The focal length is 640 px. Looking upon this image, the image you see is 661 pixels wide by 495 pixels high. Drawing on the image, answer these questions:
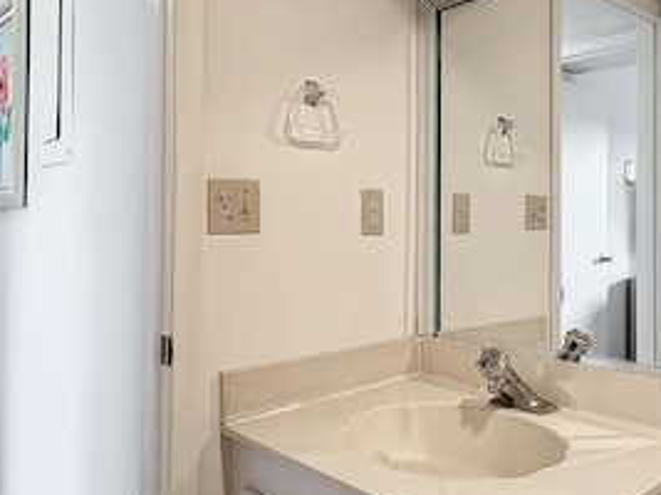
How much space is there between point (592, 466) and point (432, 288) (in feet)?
2.48

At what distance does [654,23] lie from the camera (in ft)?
4.03

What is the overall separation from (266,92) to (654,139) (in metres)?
0.86

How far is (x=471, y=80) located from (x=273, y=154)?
587 mm

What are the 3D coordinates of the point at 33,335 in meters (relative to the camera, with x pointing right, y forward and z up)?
(-0.94, 2.37, -0.29)

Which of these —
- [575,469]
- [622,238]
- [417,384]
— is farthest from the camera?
[417,384]

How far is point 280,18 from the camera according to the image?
1.49 metres

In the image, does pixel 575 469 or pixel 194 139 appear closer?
pixel 575 469

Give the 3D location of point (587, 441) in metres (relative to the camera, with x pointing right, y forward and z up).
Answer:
(0.50, 1.15, -0.37)

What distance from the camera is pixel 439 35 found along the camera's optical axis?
171 centimetres

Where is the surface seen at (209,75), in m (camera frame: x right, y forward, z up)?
(-0.23, 1.40, 0.36)

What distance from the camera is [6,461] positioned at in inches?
108

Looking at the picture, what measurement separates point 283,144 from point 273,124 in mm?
49

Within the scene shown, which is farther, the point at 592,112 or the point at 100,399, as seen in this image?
the point at 100,399

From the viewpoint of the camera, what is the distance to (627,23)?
1.30 m

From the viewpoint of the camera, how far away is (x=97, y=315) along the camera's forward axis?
1789mm

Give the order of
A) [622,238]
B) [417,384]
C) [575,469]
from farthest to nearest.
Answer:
[417,384], [622,238], [575,469]

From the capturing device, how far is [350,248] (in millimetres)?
1626

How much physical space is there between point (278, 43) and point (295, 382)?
78 centimetres

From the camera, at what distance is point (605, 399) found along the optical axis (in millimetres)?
1260

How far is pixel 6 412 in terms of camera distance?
2721 millimetres

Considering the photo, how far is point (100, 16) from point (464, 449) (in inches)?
55.8
